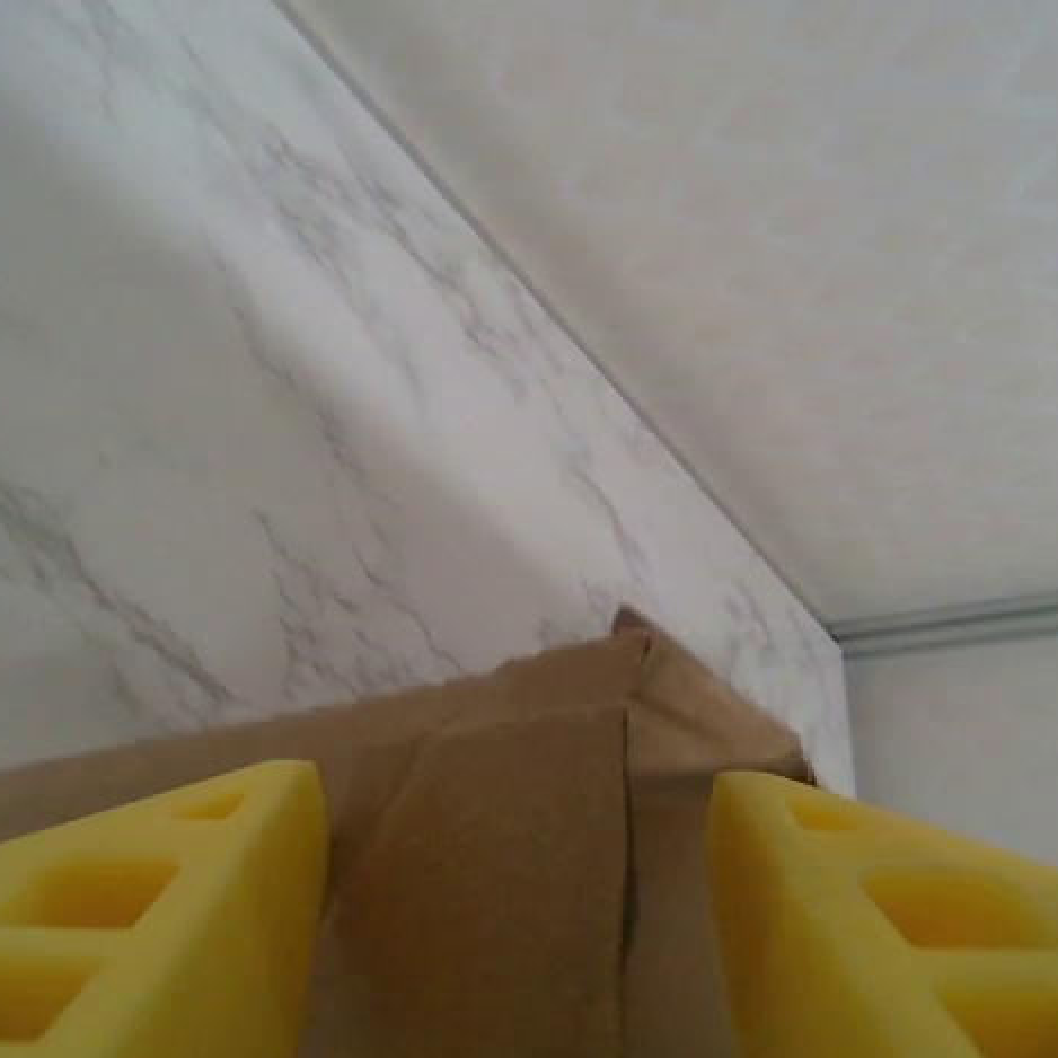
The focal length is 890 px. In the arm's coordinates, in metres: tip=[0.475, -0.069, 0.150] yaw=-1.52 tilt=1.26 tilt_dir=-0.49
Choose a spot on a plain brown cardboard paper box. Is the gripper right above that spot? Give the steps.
Plain brown cardboard paper box: pixel (481, 840)
Spot straight below the gripper: (473, 816)
Error right in the picture ≈ 0.000 m
Error up in the picture ≈ -0.003 m
Picture right, in the arm's axes = (cos(yaw), sin(yaw)) = (cos(-1.52), sin(-1.52)) = (0.051, -0.999)
Picture up, in the arm's axes = (-sin(yaw), cos(yaw)) = (0.999, 0.051)
Move = error right × picture right + error up × picture up = 0.000 × (0.051, -0.999) + (-0.003) × (0.999, 0.051) = (-0.003, 0.000) m
Target = tip + move = (0.475, -0.069) + (-0.003, 0.000) = (0.472, -0.069) m
Length of the move = √((-0.003)² + 0.000²) = 0.003 m
Lined up (within 0.02 m)? 0.003 < 0.02, so yes
